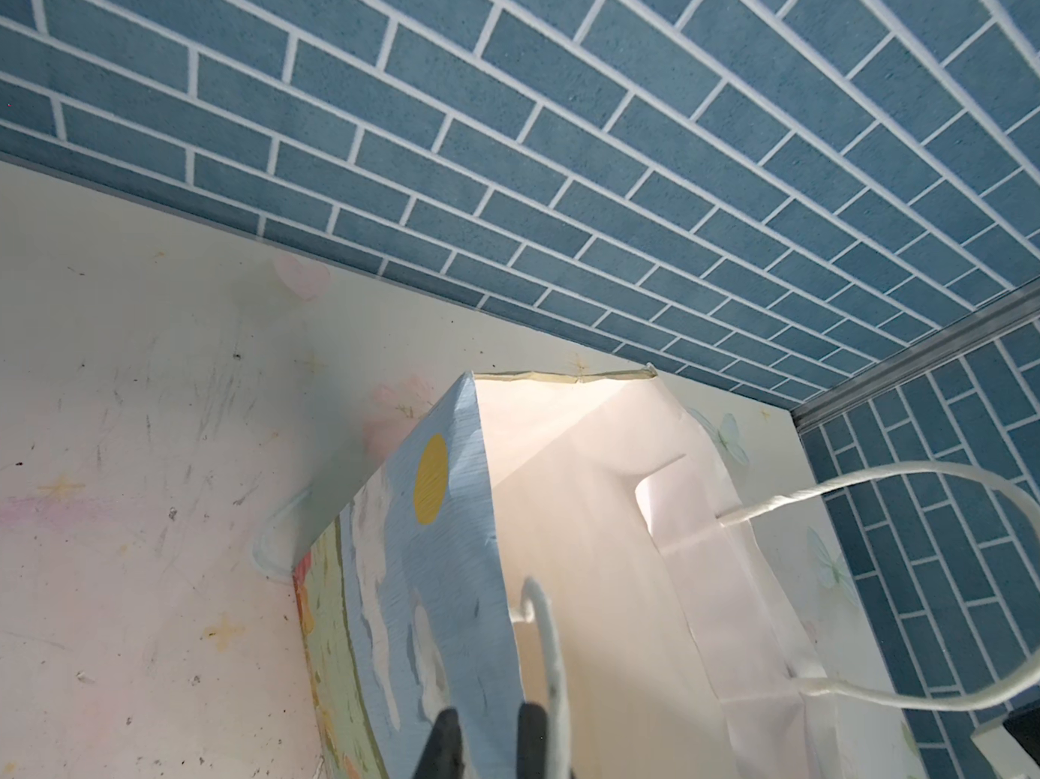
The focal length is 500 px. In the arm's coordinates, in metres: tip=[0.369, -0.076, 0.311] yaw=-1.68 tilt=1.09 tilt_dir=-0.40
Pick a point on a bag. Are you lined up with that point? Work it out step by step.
Bag: pixel (473, 498)
Going straight down, the gripper lands at: (484, 727)
Offset right in the picture ≈ -0.006 m
Offset up in the picture ≈ 0.039 m
Picture right, in the arm's axes = (cos(yaw), sin(yaw)) = (cos(-1.68), sin(-1.68)) = (-0.109, -0.994)
Picture up, in the arm's axes = (-sin(yaw), cos(yaw)) = (0.994, -0.109)
Move = offset right · picture right + offset up · picture up = -0.006 · (-0.109, -0.994) + 0.039 · (0.994, -0.109) = (0.039, 0.002) m
Goal = tip + move = (0.369, -0.076) + (0.039, 0.002) = (0.408, -0.074) m
Distance to move = √(0.039² + 0.002²) = 0.039 m
Lined up (within 0.02 m)? 0.039 ≥ 0.02, so no
